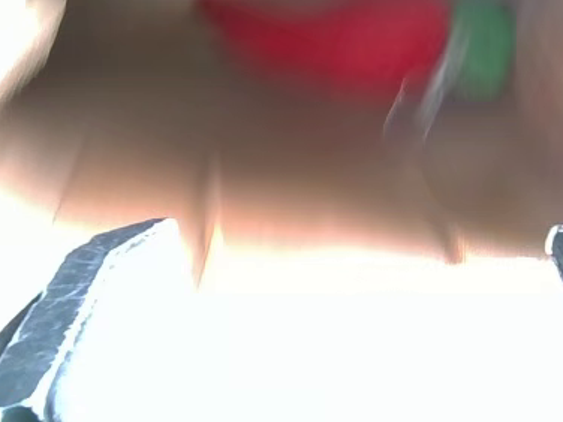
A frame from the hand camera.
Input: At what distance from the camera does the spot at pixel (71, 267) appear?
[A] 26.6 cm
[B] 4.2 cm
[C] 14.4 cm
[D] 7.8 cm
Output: [D]
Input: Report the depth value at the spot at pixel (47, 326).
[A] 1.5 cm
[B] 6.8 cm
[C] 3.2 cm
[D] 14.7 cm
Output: [B]
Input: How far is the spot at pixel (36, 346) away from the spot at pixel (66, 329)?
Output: 0.3 cm
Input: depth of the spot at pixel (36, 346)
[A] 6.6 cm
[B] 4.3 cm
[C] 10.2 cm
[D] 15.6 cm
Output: [A]
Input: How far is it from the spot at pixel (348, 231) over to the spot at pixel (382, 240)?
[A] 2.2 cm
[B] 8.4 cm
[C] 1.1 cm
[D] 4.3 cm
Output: [C]
